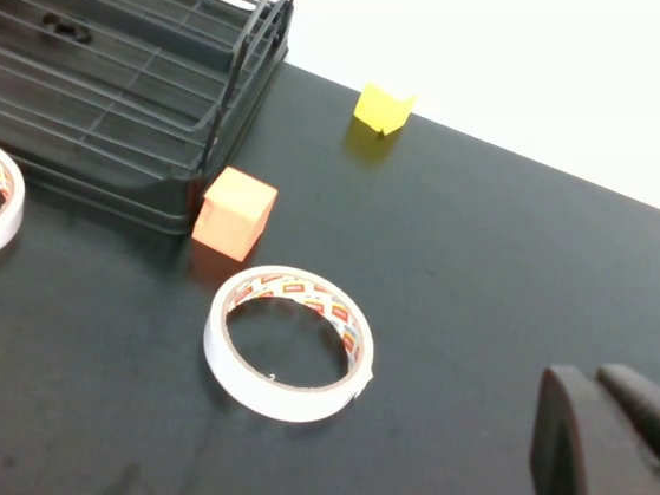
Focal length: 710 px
in the photo, does the tape roll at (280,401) have to go down or up to get to the rack at (112,64)?
Up
Toward which side of the frame must the rack at (112,64) be moved to get to the tape roll? Say left or right.
Right
Quick one: the tape roll narrower than 0.07 m?
No
